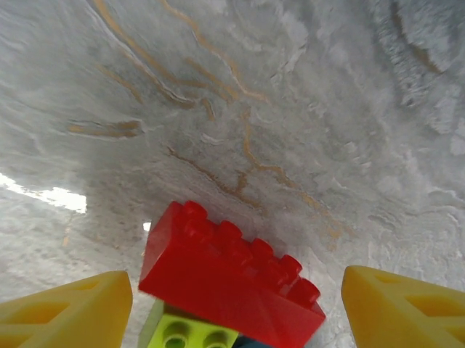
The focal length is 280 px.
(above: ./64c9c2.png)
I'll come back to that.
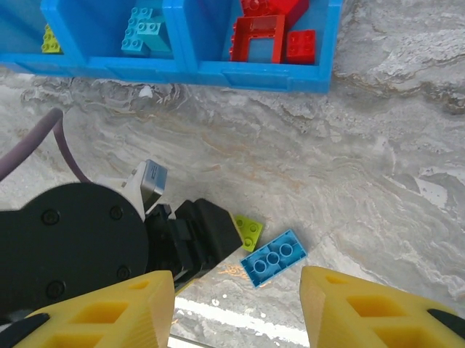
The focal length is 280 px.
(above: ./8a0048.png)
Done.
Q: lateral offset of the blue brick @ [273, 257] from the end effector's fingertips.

right 1.6 in

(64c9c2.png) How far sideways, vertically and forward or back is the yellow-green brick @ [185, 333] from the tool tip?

left 0.7 in; down 1.0 in; back 0.0 in

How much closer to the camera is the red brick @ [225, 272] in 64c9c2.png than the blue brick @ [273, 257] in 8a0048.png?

8.2 in

